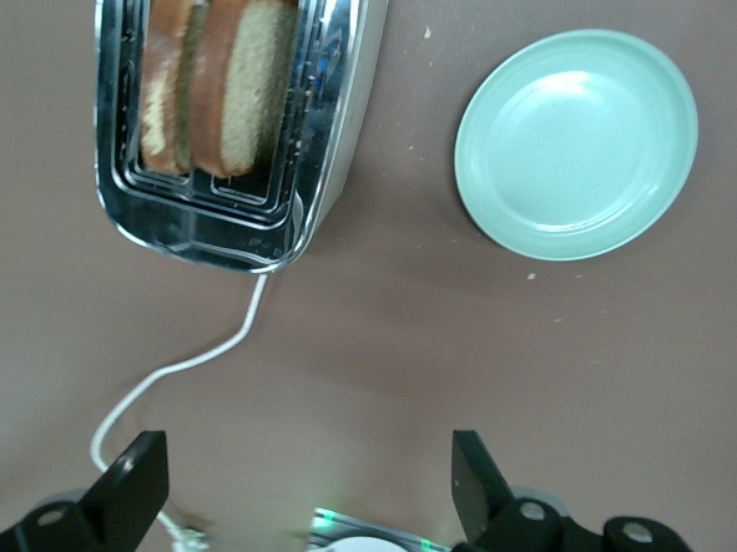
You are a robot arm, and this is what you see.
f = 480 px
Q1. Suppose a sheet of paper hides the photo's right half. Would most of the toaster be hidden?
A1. no

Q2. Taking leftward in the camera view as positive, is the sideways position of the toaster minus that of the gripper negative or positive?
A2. positive

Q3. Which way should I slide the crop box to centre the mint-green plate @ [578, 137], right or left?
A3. right

